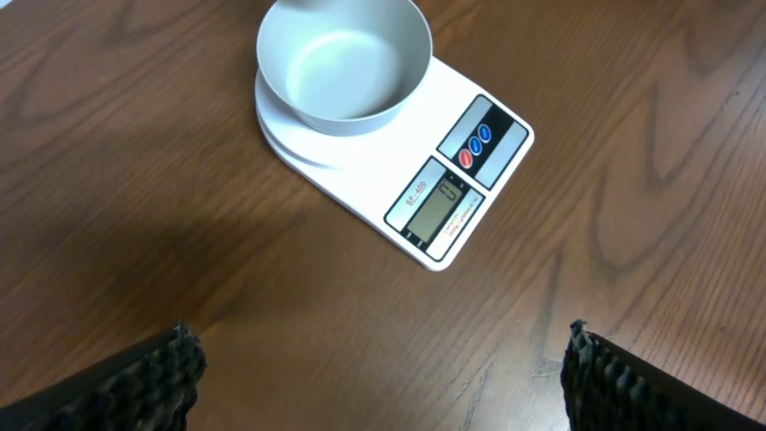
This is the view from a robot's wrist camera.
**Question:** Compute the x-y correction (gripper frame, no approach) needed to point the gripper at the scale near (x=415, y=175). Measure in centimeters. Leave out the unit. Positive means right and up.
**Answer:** [2.4, -3.5]

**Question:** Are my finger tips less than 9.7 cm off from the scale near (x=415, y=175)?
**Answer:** No

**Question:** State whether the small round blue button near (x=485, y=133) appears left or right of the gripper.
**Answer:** right

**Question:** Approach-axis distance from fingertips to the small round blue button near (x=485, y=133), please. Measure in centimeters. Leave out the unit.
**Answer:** 25.1

